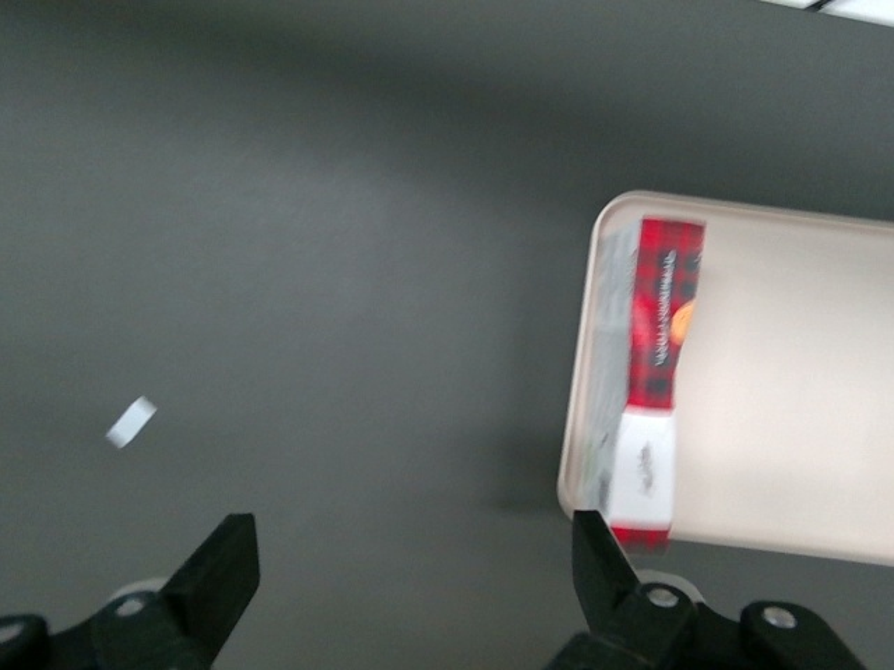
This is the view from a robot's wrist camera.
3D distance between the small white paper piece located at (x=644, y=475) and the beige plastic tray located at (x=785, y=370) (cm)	18.7
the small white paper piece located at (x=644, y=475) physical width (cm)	3.8
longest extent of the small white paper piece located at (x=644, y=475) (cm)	7.8
